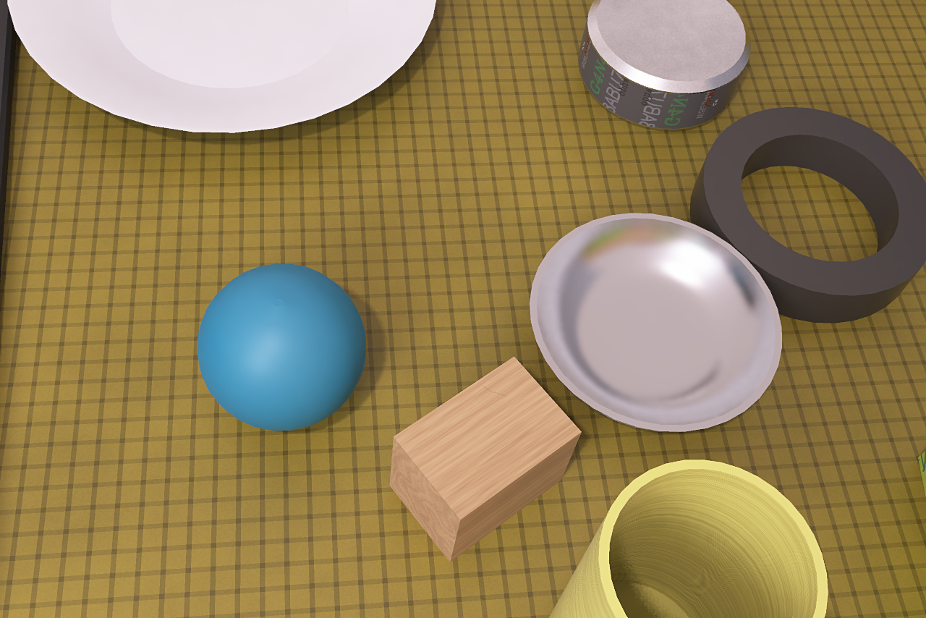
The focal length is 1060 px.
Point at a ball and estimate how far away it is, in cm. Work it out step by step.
Pixel: (281, 346)
Opposite edges: (197, 346), (365, 346)
Size in pixels = 365 - 197 = 168 px
True size ≈ 6.4 cm
Distance = focal length × true size / size in pixels = 1060 × 6.4 / 168 = 40.4 cm
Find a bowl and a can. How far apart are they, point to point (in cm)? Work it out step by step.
Bowl: pixel (655, 322), depth ≈ 48.3 cm
Can: pixel (663, 59), depth ≈ 52.9 cm
Difference across the image ≈ 13.0 cm
Depth difference = 52.9 - 48.3 = 4.6 cm
Straight-line distance = √(difference across the image² + depth difference²) = √(13.0² + 4.6²) = 13.8 cm
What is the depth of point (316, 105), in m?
0.51
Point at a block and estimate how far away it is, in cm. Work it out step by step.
Pixel: (482, 457)
Opposite edges: (409, 509), (553, 401)
Size in pixels = √((553 - 409)² + (509 - 401)²) = 180 px
True size ≈ 7.2 cm
Distance = focal length × true size / size in pixels = 1060 × 7.2 / 180 = 42.4 cm
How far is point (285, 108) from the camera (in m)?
0.51
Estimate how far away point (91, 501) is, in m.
0.42
